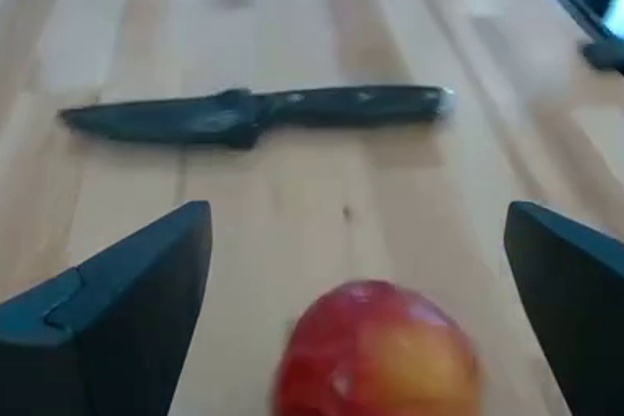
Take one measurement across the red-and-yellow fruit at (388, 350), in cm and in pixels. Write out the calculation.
Physical size ~ 5.3 cm
Endpoints: (285, 350), (473, 350)
Apparent size = 473 - 285 = 188 px
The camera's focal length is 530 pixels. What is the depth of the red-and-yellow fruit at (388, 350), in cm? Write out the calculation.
Distance from the camera = focal length * physical size / apparent size = 530 * 5.3 / 188 = 14.9 cm
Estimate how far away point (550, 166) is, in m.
0.271
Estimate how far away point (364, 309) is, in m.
0.150
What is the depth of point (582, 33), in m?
0.366
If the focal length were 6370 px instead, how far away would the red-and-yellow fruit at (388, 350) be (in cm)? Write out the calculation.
Distance from the camera = focal length * physical size / apparent size = 6370 * 5.3 / 188 = 179.6 cm
